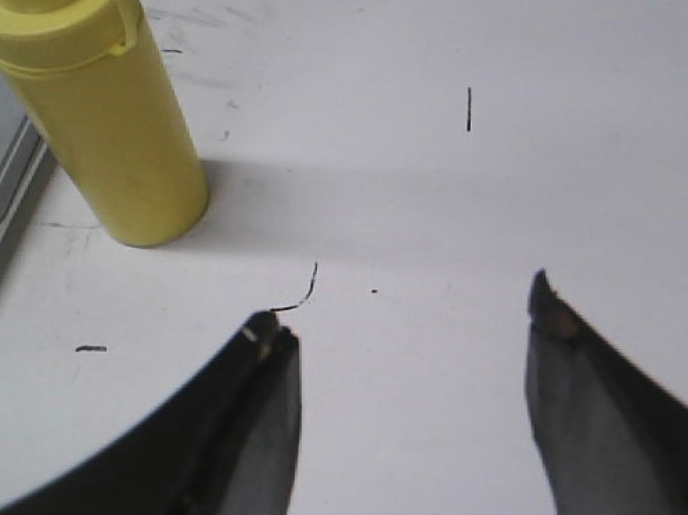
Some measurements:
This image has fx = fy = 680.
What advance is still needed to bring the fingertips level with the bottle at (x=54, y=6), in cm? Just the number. 16.4
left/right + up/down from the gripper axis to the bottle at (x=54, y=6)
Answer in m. left by 0.132, then up by 0.038
